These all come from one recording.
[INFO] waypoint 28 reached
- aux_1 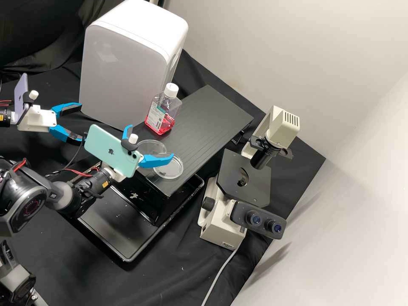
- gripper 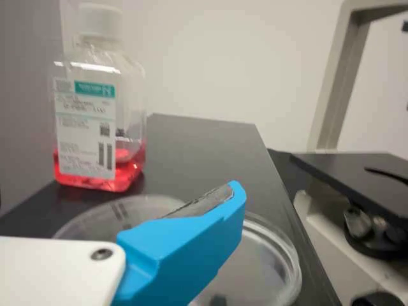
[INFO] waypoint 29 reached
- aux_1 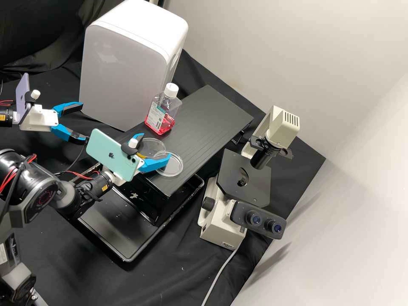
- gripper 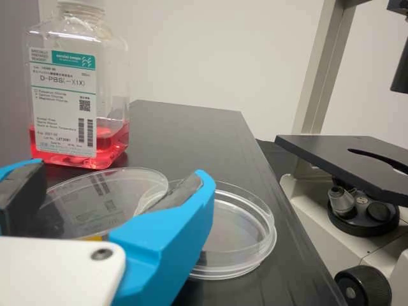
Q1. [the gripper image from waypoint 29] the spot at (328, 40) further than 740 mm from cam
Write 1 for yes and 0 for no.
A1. 0

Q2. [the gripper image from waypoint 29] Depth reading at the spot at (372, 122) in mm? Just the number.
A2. 1140

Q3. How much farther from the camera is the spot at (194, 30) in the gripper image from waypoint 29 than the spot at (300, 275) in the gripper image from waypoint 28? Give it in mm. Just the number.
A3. 950

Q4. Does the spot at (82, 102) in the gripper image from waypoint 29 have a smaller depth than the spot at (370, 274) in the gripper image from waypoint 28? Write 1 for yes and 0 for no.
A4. 1

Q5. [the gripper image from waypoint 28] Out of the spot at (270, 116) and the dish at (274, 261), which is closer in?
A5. dish at (274, 261)

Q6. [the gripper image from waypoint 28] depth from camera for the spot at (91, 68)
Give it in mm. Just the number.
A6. 251

